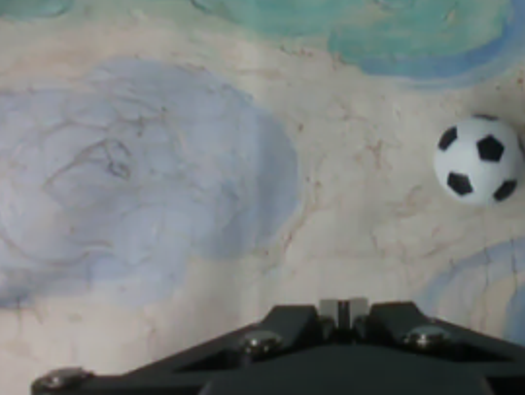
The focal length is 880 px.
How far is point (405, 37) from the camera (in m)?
0.343
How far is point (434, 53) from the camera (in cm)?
34.4
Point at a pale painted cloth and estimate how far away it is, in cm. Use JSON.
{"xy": [84, 148], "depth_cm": 35.0}
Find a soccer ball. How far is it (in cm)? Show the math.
Location: (481, 152)
Opposite edges: (466, 203), (490, 117)
Size in the image = √((490 − 466)² + (203 − 117)²) = 89 px
Physical size ≈ 3.3 cm
Distance from the camera = focal length × physical size / size in the image = 880 × 3.3 / 89 = 32.6 cm
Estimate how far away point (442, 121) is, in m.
0.347
